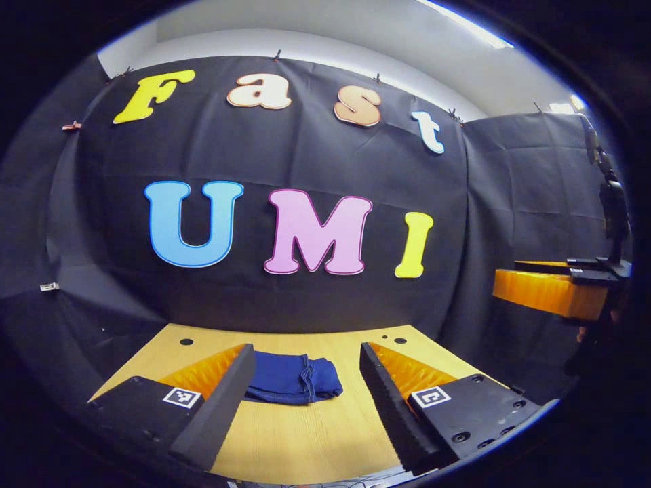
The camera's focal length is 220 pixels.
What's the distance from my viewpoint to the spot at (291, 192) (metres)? 0.571 metres
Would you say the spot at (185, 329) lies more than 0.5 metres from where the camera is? Yes
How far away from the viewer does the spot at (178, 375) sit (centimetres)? 6.6 centimetres
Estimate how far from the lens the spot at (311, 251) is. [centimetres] 62.2 centimetres
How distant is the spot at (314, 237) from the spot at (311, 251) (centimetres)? 4.6 centimetres
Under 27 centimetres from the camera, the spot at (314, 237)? No
